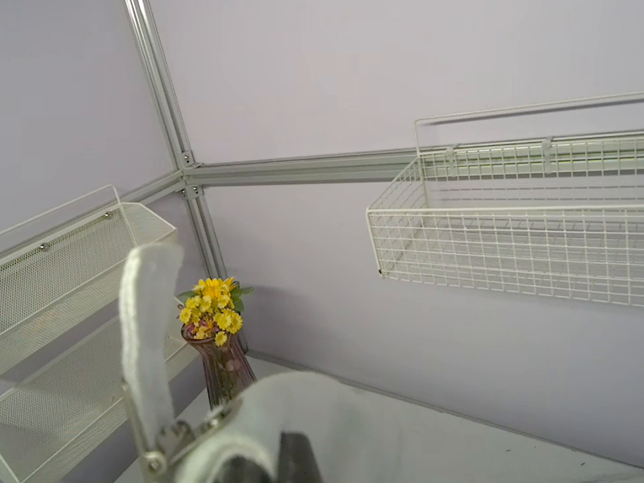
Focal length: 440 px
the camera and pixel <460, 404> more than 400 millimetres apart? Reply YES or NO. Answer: YES
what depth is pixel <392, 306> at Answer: Pixel <392, 306> sits about 748 millimetres away.
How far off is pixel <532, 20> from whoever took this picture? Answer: Roughly 473 millimetres from the viewpoint.
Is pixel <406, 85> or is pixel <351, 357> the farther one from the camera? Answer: Pixel <351, 357> is the more distant one.
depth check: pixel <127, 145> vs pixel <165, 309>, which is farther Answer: Pixel <127, 145> is further away.
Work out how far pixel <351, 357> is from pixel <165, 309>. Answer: Estimated: 785 millimetres.
